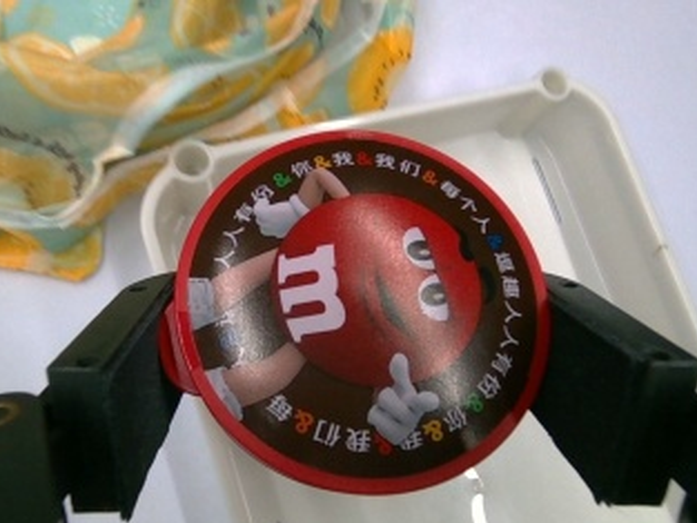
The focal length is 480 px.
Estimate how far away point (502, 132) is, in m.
0.241
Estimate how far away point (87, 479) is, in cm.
6.8
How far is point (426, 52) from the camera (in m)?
0.249
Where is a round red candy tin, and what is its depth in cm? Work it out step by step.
Pixel: (359, 306)
Edge pixels: (227, 179), (495, 447)
Size in the image = √((495 - 227)² + (447 - 179)²) = 379 px
Real size ≈ 6.5 cm
Distance = focal length · real size / size in the image = 480 · 6.5 / 379 = 8.2 cm
